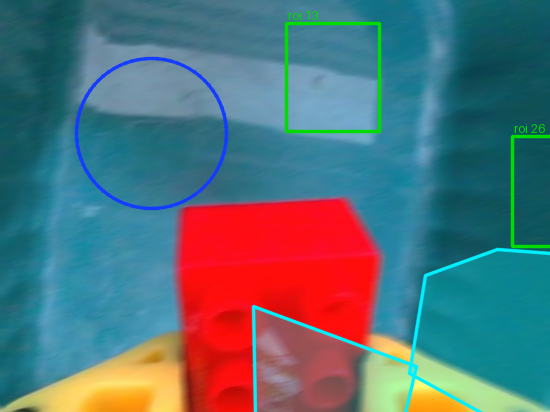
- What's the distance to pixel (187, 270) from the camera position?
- 2.8 in
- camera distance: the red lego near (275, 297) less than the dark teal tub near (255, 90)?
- yes
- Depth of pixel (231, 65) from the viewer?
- 6.3 in
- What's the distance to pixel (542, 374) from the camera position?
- 5.3 in
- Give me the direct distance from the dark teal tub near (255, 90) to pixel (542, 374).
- 5.1 in
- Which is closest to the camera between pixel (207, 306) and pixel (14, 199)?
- pixel (207, 306)
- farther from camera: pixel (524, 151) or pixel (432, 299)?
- pixel (432, 299)
